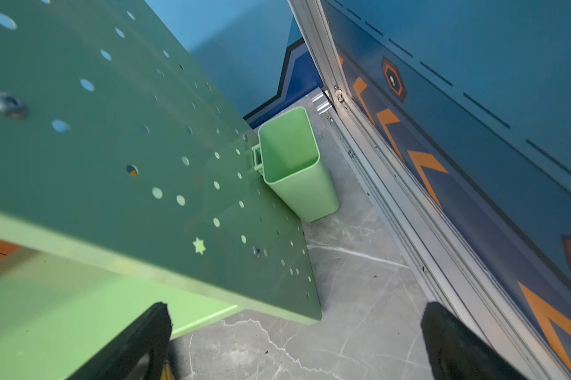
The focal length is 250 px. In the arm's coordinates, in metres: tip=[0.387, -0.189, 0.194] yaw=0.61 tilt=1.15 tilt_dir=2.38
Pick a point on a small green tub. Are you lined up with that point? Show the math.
Small green tub: pixel (309, 176)
Going straight down, the gripper lands at: (378, 346)
Offset right in the image ≈ -0.027 m
Offset up in the image ≈ 0.129 m
Image right, in the arm's axes = (cos(yaw), sin(yaw)) = (cos(0.61), sin(0.61)) = (0.820, 0.573)
Image up, in the arm's axes = (-sin(yaw), cos(yaw)) = (-0.573, 0.820)
Move = offset right × image right + offset up × image up = -0.027 × (0.820, 0.573) + 0.129 × (-0.573, 0.820) = (-0.096, 0.090) m
Goal = tip + move = (0.387, -0.189) + (-0.096, 0.090) = (0.291, -0.099) m
Distance to move = √((-0.096)² + 0.090²) = 0.132 m
Lined up (within 0.02 m)? 0.132 ≥ 0.02, so no
